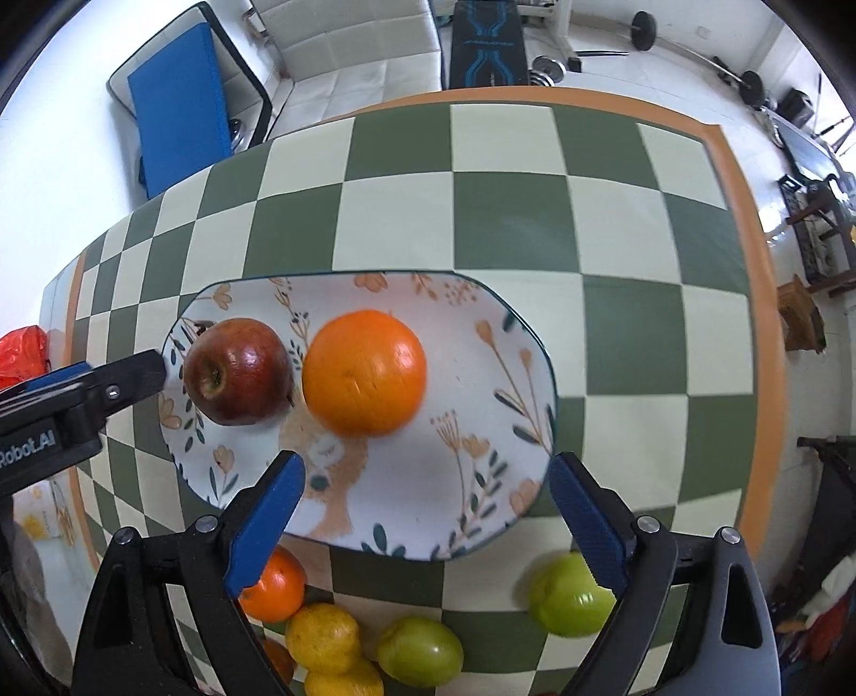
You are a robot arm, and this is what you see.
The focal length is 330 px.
Measure the width of the large round orange at 365,372 from the image. Answer in a sentence.

I'd estimate 6.0 cm.

distance from camera to the green-and-cream checkered table at 509,225? Answer in a sentence.

It's roughly 19.1 cm from the lens.

how far is the green-and-cream checkered table at 509,225 from the dark red apple at 238,371 in real life
Answer in a sentence.

I'd say 17.8 cm.

Now determine: the large round orange at 365,372 or the small tangerine at 276,587, which is farther from the camera? Answer in a sentence.

The farther one is the small tangerine.

camera to the dark red apple at 238,371 distance pls
Tell me briefly.

14.8 cm or so.

